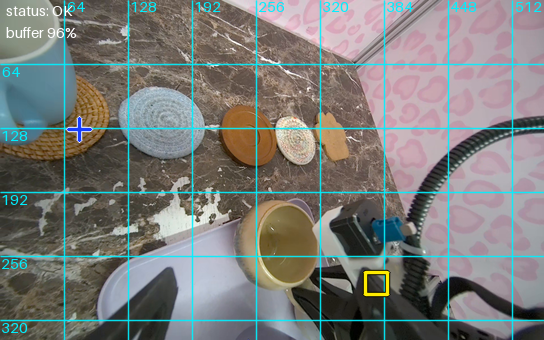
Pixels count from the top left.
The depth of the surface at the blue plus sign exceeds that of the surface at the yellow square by 14 cm.
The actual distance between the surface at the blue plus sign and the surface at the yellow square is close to 31 cm.
